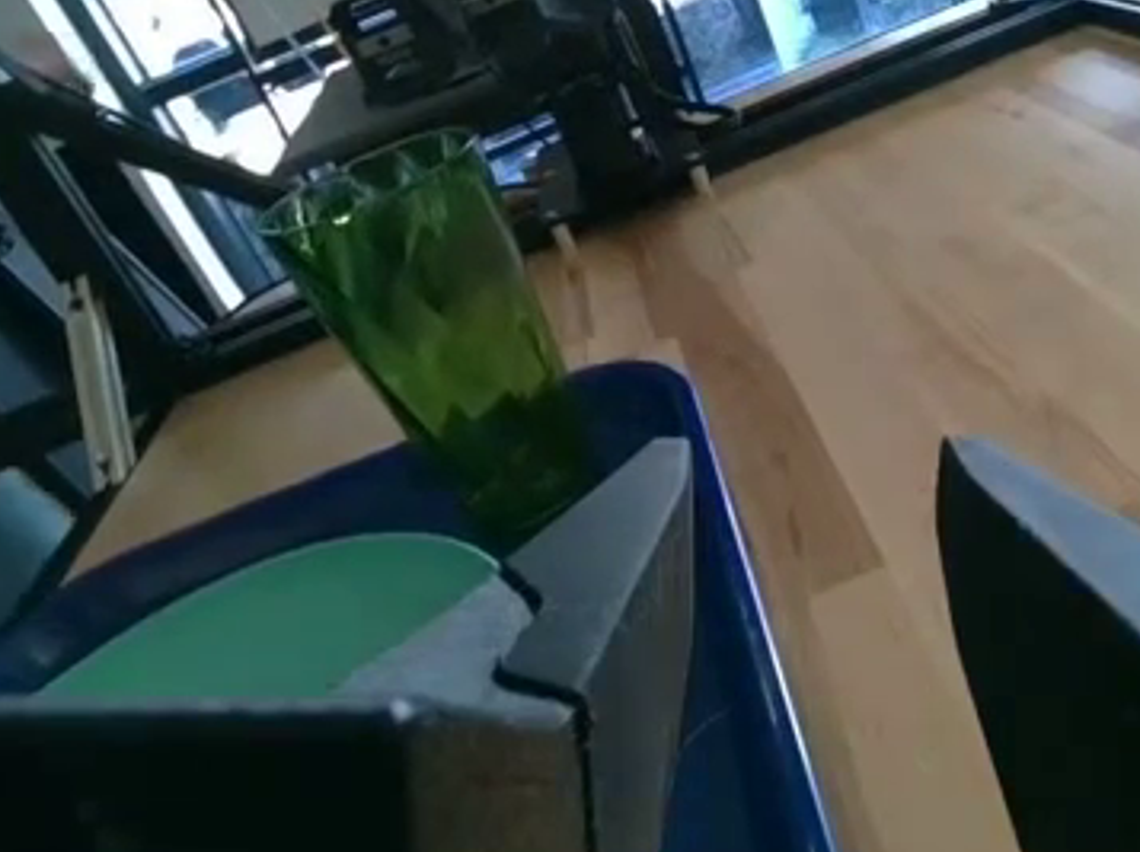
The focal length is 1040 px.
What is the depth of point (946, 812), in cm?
26.8
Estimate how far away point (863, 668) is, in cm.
31.9
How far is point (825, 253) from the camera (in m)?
0.587
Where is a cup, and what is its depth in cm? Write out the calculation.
Pixel: (394, 240)
Opposite edges: (377, 389), (529, 284)
Size in the image = sqrt((529 - 377)^2 + (389 - 284)^2) = 185 px
True size: about 7.3 cm
Distance from the camera = focal length * true size / size in the image = 1040 * 7.3 / 185 = 41.0 cm
